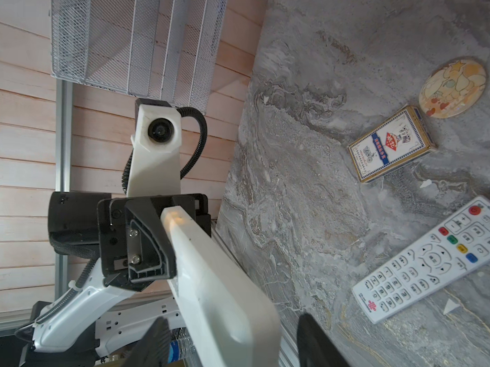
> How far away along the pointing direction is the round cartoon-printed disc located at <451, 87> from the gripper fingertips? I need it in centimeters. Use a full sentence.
The remaining forward travel before the fingers are even with the round cartoon-printed disc located at <451, 87> is 22.0cm.
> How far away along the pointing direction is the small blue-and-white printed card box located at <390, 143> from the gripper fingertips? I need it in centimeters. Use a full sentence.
The remaining forward travel before the fingers are even with the small blue-and-white printed card box located at <390, 143> is 23.4cm.
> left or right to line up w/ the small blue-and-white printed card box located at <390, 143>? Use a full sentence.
Relative to the end effector, the small blue-and-white printed card box located at <390, 143> falls on the right.
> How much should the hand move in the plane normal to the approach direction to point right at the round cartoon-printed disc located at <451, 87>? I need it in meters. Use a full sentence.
It's 0.253m to the right and 0.075m up in the gripper's frame.
